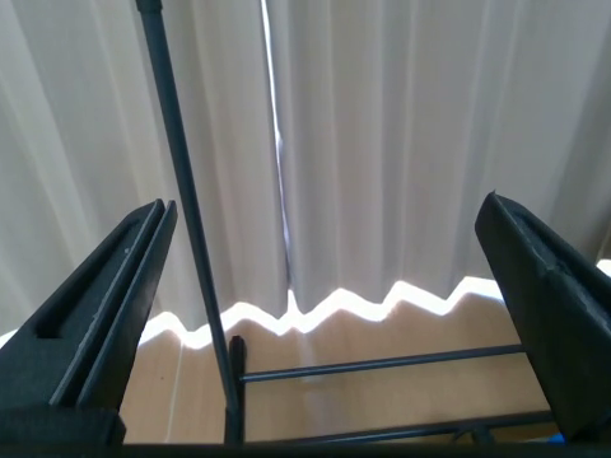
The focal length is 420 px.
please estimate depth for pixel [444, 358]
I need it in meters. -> around 0.920 meters
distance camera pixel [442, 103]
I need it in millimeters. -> around 800 millimeters
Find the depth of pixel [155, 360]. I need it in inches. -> around 38.3 inches
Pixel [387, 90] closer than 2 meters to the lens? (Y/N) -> Y
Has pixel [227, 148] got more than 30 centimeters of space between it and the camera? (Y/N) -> Y
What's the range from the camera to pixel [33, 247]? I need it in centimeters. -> around 89.0 centimeters
